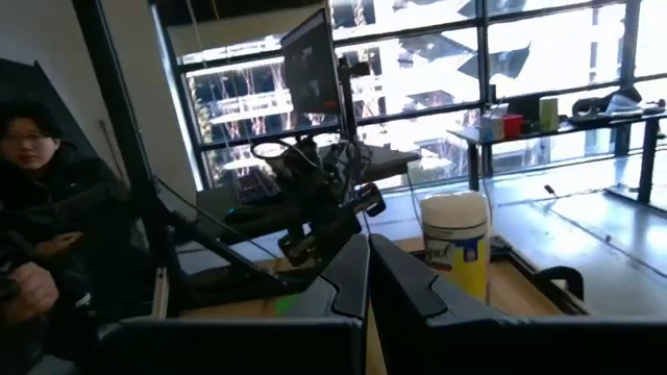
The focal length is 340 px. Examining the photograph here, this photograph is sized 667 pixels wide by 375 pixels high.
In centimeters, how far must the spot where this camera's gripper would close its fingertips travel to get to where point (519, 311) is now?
57.9

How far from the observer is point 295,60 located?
1.338 metres

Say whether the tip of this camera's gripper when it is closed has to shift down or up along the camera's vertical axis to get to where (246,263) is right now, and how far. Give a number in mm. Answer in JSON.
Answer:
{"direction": "down", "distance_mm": 143}

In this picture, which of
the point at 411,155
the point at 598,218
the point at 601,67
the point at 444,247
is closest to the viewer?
the point at 444,247

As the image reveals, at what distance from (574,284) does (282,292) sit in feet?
1.837

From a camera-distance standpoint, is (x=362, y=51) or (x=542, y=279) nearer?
(x=542, y=279)

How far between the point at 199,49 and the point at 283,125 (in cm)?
106.3

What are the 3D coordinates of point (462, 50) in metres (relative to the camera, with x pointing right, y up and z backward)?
(1.212, 1.352, -3.318)

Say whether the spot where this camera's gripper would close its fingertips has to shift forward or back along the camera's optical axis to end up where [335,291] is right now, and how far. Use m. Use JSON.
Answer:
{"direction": "back", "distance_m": 0.042}

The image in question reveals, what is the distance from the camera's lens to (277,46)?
3.208m

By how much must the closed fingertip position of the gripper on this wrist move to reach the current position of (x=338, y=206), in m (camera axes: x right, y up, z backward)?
(-0.013, -0.013, -0.436)

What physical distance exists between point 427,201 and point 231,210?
0.694 metres

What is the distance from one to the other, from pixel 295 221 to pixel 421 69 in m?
2.817

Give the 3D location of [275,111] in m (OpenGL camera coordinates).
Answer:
(-0.640, 0.753, -3.376)

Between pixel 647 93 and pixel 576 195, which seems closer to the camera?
pixel 576 195

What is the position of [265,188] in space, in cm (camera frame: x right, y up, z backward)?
(-27.3, -0.3, -123.9)

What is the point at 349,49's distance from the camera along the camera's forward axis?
3.324 metres

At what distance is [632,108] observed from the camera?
2.247 metres

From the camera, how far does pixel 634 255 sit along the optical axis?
201.5cm

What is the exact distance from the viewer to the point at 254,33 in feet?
10.415

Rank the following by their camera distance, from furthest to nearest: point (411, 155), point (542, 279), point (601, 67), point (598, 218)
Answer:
point (601, 67) → point (598, 218) → point (411, 155) → point (542, 279)

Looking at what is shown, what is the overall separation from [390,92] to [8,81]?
294.3 cm

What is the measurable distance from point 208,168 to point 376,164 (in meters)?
2.815

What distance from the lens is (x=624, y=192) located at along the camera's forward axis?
2816 millimetres

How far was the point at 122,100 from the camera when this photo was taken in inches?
24.04

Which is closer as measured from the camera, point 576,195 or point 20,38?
point 20,38

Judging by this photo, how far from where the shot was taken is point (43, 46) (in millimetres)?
2548
